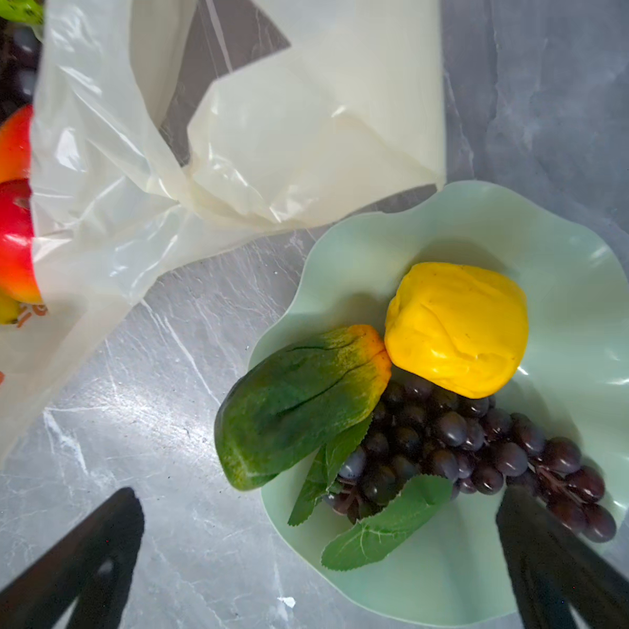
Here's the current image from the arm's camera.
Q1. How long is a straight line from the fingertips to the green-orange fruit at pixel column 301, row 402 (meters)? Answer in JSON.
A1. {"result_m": 0.062}

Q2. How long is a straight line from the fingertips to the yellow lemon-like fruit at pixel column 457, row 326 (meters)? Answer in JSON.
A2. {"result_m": 0.113}

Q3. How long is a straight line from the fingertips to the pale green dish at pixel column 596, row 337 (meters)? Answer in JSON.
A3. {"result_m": 0.197}

